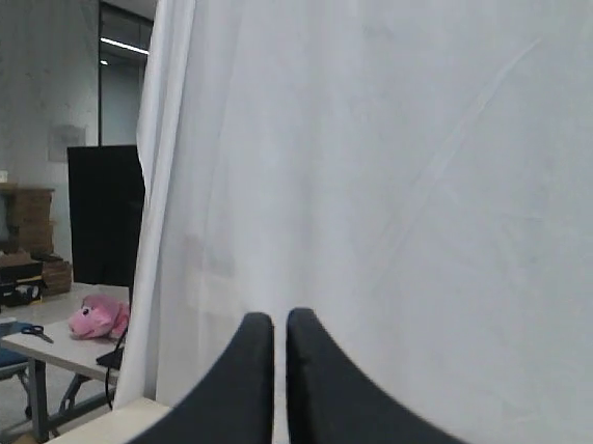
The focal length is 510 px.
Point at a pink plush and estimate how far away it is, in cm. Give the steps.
Pixel: (102, 316)
Opposite edges: (98, 295), (98, 336)
Span in the image = 336 − 295 = 41 px
True span ≈ 11.4 cm
Depth = focal length × true span ÷ span in the image = 510 × 11.4 ÷ 41 = 141.8 cm
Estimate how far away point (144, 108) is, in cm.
95.1
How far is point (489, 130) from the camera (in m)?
0.71
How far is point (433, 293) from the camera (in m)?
0.76
